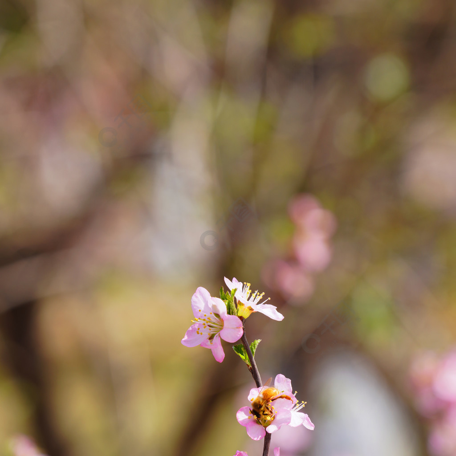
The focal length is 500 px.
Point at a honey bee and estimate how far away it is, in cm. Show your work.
Position in the image: (266, 404)
Edges: (258, 422), (271, 379)
Size in the image = √((271 - 258)² + (422 - 379)²) = 45 px
Real size ≈ 1.4 cm
Distance from the camera = focal length × real size / size in the image = 500 × 1.4 / 45 = 15.6 cm
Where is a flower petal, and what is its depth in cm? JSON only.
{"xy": [201, 301], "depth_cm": 15.1}
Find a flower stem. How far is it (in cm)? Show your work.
Position in the image: (251, 360)
Edges: (242, 322), (259, 387)
Size in the image = √((259 - 242)² + (387 - 322)²) = 67 px
Real size ≈ 1.9 cm
Distance from the camera = focal length × real size / size in the image = 500 × 1.9 / 67 = 14.2 cm
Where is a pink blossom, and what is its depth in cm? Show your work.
Position in the image: (211, 324)
Edges: (198, 287), (222, 360)
Size in the image = √((222 - 198)² + (360 - 287)²) = 77 px
Real size ≈ 2.3 cm
Distance from the camera = focal length × real size / size in the image = 500 × 2.3 / 77 = 14.9 cm
